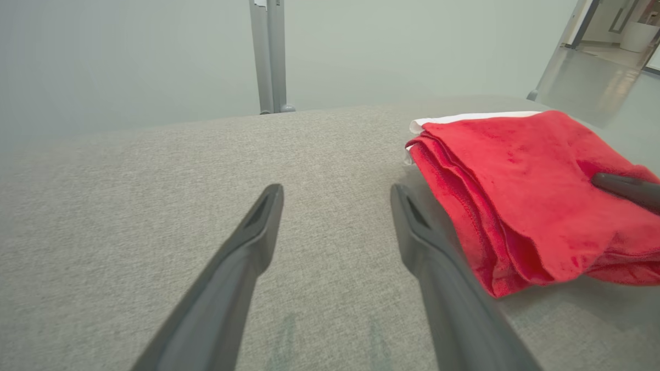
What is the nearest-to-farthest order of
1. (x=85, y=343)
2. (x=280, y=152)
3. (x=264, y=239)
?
(x=264, y=239), (x=85, y=343), (x=280, y=152)

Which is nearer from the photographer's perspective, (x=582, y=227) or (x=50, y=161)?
(x=582, y=227)

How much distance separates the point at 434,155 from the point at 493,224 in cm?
6.7

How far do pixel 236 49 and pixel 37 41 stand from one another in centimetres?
34.6

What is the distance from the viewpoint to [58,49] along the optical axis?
0.45 metres

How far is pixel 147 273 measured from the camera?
16.5cm

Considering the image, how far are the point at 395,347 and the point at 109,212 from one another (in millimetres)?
222

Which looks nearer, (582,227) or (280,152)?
(582,227)

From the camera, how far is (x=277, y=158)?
26.9 cm

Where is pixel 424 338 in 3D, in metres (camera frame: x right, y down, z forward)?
(0.053, 0.085, 0.149)

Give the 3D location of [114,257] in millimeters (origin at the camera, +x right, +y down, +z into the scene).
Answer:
(-141, 47, 171)

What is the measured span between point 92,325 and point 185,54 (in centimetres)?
54.9

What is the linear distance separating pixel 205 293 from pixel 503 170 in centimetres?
21.0

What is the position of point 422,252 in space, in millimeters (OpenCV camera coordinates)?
(27, 20, 79)

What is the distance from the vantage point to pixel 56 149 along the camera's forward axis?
27.1 cm

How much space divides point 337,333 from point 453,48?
2.790 feet

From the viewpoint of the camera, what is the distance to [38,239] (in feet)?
0.58

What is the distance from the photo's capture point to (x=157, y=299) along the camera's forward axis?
15.3cm

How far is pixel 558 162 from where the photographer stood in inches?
8.35

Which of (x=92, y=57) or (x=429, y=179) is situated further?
(x=92, y=57)

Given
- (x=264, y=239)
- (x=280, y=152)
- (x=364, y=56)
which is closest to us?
(x=264, y=239)

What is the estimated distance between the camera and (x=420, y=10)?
2.161 feet

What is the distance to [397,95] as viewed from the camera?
785mm
